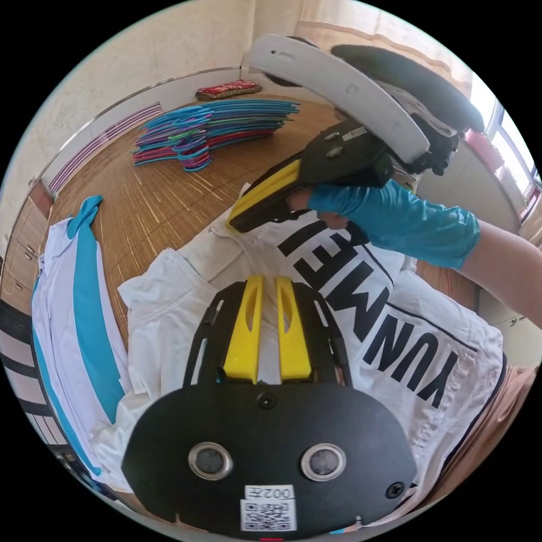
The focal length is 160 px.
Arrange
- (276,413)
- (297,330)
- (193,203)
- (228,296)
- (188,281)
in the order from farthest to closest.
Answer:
1. (193,203)
2. (188,281)
3. (228,296)
4. (297,330)
5. (276,413)

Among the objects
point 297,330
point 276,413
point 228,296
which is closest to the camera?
point 276,413

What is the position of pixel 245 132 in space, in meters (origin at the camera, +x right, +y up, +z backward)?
(-0.075, 0.385, -0.324)

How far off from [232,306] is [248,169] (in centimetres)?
31.7

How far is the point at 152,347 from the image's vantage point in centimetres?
14.5

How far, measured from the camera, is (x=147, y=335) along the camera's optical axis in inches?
5.89

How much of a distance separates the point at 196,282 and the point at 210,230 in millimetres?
74

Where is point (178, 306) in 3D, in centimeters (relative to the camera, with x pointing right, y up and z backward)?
(-11.3, -3.7, -16.7)

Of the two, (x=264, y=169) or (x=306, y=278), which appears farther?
(x=264, y=169)

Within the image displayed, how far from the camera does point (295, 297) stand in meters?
0.098

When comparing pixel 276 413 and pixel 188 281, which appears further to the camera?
pixel 188 281

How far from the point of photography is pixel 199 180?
0.893ft

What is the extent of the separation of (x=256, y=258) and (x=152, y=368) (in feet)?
0.608

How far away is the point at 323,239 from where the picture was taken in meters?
0.208

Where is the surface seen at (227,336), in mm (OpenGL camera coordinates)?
(-23, -30, -74)

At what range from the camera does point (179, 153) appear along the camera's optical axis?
23.7cm

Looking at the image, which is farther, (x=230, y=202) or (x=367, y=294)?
(x=230, y=202)

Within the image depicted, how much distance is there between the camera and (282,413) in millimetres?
41

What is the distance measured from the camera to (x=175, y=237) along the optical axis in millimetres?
214

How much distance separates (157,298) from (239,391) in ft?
0.587

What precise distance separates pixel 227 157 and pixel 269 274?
0.331 m

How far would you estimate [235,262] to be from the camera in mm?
195

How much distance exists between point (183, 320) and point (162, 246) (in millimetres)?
125
